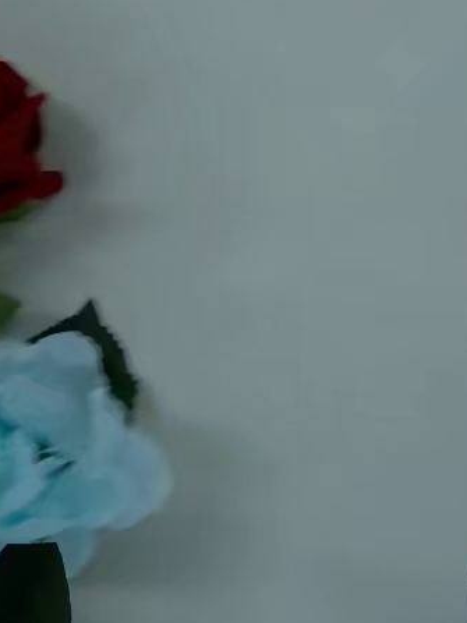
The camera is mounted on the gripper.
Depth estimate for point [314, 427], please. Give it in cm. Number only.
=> 23
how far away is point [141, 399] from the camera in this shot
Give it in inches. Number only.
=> 9
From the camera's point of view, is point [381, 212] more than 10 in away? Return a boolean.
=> False
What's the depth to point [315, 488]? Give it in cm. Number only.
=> 23
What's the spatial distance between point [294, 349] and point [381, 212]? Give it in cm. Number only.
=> 7
